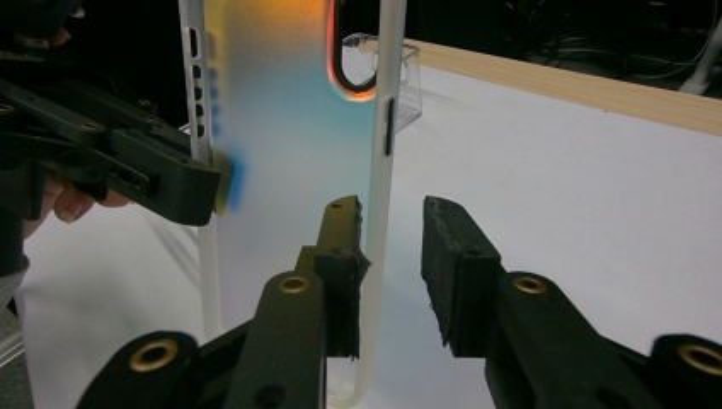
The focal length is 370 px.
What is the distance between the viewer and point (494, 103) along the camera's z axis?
397 millimetres

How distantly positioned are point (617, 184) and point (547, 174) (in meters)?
0.050

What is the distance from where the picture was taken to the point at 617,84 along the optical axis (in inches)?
16.32

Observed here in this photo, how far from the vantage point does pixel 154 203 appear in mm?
154

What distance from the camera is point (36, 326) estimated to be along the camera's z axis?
292 millimetres

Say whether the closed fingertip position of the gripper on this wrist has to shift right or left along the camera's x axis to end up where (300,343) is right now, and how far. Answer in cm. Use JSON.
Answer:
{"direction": "left", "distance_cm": 1.7}

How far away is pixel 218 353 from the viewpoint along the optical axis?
0.198ft

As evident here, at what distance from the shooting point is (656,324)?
8.28 inches

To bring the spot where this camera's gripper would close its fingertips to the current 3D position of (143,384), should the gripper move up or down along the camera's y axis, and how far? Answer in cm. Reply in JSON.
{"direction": "down", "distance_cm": 1.8}

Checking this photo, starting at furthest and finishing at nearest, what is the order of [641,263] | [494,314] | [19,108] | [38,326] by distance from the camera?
[38,326]
[641,263]
[19,108]
[494,314]

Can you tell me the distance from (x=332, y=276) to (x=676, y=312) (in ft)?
0.797

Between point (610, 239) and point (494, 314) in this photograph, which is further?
point (610, 239)

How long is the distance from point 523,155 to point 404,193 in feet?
0.370

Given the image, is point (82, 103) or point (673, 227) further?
point (673, 227)

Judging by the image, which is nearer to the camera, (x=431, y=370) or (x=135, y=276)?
(x=431, y=370)

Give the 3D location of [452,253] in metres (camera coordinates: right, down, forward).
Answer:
(0.019, 0.010, 0.077)

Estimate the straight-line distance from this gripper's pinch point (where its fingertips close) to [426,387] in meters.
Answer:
0.141

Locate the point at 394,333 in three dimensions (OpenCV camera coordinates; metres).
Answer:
(0.021, 0.082, 0.235)

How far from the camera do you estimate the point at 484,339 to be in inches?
3.08

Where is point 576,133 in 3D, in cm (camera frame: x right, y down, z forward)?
(19.9, -6.4, 33.9)

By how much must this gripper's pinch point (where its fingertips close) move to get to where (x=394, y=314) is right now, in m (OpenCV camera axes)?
(0.013, 0.066, 0.131)

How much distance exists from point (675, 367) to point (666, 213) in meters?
0.268

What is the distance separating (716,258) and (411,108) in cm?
28.5

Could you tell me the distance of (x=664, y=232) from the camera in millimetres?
250

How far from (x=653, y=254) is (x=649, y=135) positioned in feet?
0.442

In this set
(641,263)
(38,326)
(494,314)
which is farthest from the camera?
(38,326)

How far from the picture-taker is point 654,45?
62.19 inches
